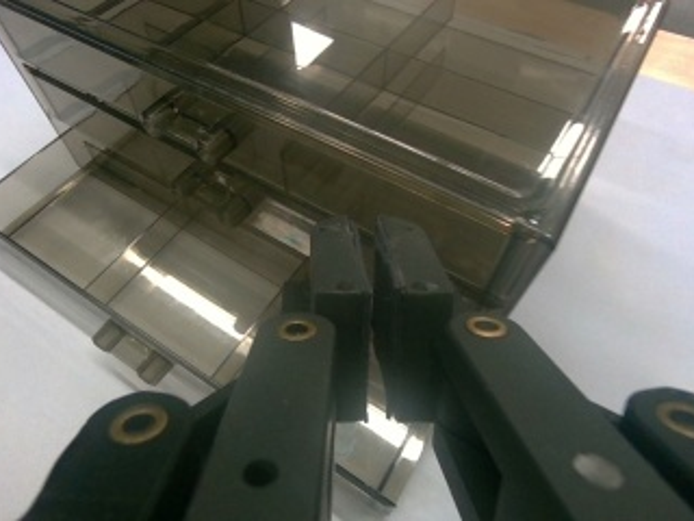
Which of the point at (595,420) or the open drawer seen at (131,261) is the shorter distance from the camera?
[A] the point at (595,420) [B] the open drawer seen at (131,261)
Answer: A
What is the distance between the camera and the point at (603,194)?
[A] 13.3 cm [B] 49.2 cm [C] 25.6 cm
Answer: C
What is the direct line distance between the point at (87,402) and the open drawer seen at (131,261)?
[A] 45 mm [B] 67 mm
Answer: B
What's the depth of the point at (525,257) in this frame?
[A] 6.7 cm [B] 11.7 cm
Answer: B
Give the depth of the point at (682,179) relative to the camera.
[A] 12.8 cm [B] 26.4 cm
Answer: B
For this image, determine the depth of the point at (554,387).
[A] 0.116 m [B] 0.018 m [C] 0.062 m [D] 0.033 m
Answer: C
